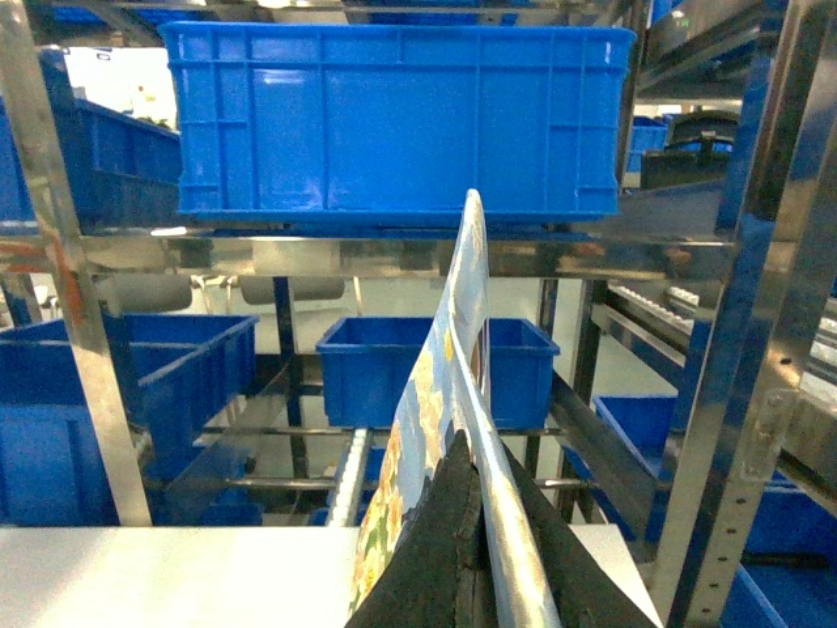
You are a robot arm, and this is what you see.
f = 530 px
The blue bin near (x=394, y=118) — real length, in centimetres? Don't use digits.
thirty-nine centimetres
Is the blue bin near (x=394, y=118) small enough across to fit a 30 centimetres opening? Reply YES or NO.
YES
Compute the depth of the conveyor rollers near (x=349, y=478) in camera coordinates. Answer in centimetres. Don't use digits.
eighty-four centimetres
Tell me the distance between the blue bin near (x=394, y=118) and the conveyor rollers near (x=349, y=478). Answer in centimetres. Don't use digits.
fifty-eight centimetres
